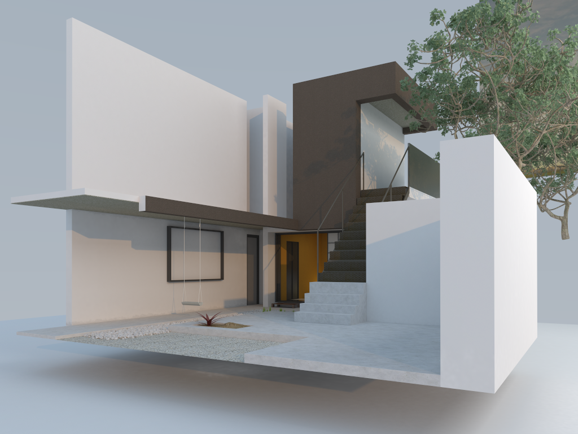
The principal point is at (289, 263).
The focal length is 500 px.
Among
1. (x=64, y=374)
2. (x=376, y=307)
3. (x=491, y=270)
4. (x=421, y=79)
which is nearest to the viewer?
(x=491, y=270)

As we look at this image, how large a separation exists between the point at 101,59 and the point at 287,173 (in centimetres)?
719

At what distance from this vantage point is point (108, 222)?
33.1 feet

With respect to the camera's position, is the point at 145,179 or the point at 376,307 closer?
the point at 376,307

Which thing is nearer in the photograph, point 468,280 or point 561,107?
point 468,280

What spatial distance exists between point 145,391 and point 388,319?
450 cm

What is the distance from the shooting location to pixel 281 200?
1419cm

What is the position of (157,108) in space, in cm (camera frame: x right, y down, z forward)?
(-296, -352, 1125)

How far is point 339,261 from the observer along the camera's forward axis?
1049 cm

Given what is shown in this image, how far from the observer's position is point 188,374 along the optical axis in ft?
27.3

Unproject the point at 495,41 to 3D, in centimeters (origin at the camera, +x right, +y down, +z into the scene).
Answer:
(348, -375, 840)

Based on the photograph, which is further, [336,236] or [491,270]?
[336,236]

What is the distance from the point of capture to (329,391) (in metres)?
7.18

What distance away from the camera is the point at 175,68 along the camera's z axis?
11733 millimetres

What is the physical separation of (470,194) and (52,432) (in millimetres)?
4975

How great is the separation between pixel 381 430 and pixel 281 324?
12.3 feet

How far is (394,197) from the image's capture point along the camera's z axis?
450 inches

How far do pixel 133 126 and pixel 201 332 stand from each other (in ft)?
16.4

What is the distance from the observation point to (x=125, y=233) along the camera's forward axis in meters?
10.5

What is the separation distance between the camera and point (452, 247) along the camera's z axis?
473 cm

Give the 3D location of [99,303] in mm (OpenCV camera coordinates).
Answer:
(-3764, 786, 9905)

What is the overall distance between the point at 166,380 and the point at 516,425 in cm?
506

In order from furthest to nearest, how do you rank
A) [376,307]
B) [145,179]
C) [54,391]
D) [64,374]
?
[145,179]
[376,307]
[64,374]
[54,391]
